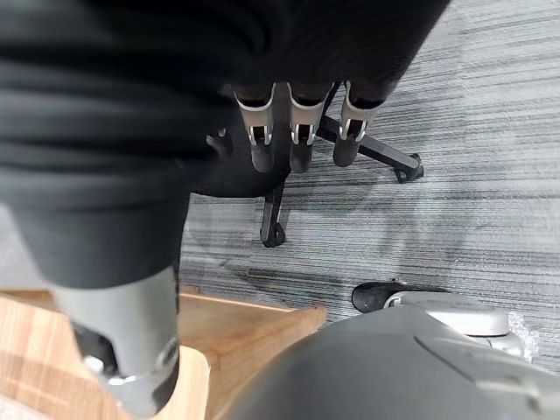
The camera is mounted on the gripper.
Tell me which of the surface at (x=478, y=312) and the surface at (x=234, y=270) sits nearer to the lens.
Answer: The surface at (x=478, y=312).
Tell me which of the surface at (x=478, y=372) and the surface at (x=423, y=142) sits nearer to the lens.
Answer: The surface at (x=478, y=372).
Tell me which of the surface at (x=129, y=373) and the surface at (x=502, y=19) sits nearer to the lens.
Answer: The surface at (x=129, y=373).
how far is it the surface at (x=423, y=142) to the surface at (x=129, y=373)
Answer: 74.6 centimetres.
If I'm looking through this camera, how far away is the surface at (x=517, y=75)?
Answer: 59.8 centimetres.
